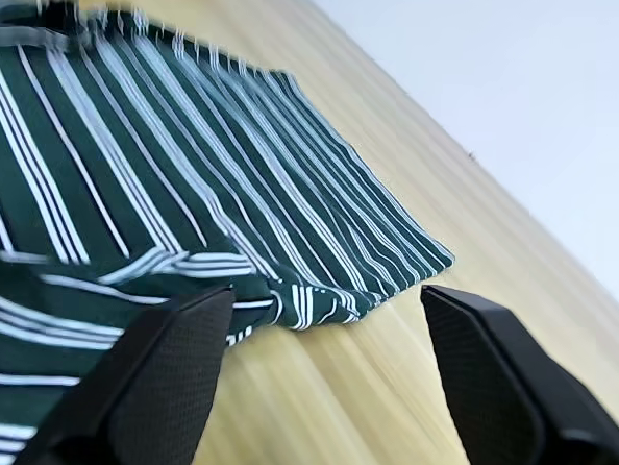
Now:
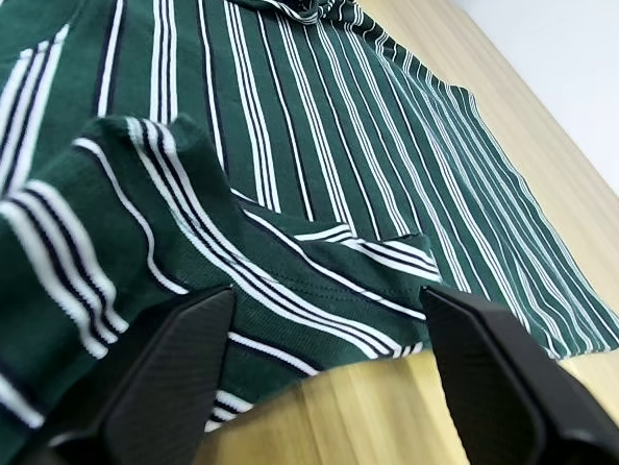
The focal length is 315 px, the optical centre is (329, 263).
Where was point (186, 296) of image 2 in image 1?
on the gripper
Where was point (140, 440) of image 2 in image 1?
on the gripper
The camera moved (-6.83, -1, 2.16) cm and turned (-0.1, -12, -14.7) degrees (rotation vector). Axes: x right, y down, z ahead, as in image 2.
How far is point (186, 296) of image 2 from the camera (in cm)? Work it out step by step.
In image 1: it moves with the camera, so can't triangulate
Estimated depth ≈ 8.0 cm
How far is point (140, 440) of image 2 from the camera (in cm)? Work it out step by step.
In image 1: it moves with the camera, so can't triangulate
Estimated depth ≈ 5.5 cm
